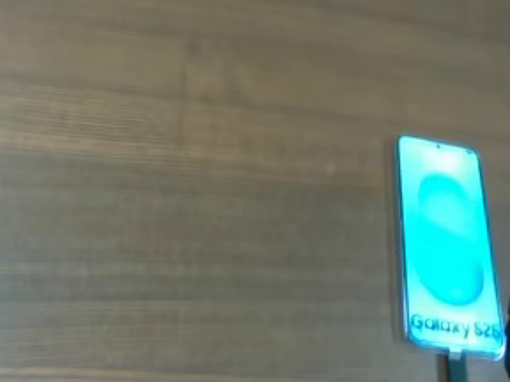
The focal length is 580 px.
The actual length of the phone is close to 14.8 centimeters.
